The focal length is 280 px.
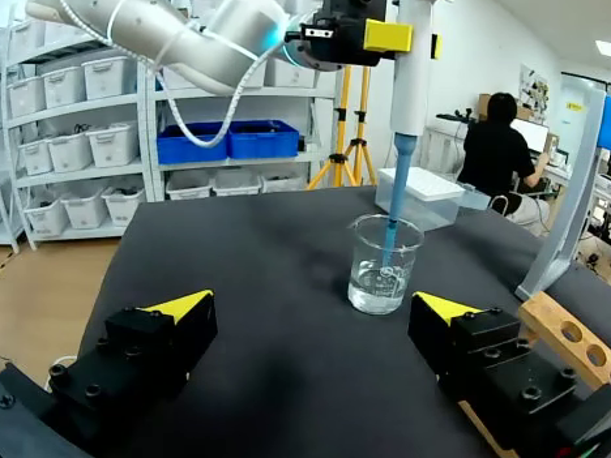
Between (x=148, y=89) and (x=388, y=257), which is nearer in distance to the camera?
(x=388, y=257)

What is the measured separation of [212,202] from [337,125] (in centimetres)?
130.7

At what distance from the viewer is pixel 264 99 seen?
1.948 metres

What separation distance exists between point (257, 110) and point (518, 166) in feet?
6.092

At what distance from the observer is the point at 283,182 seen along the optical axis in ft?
6.514

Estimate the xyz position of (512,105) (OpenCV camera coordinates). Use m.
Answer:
(1.203, -0.682, 1.139)

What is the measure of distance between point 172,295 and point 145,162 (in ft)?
4.785

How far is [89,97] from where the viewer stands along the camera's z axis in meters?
1.109

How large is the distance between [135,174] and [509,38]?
4587 mm

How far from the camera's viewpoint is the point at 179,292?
0.873ft

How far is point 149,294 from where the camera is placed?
0.838ft

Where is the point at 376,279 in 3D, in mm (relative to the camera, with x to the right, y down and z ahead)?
(63, 46, 237)

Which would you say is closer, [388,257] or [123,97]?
[388,257]

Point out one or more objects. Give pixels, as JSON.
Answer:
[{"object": "beaker", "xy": [387, 264]}]

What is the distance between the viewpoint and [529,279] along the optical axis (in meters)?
0.250

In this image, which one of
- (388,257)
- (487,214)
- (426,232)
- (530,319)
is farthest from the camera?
(487,214)

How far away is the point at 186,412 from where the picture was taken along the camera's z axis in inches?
5.99

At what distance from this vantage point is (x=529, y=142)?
1485mm
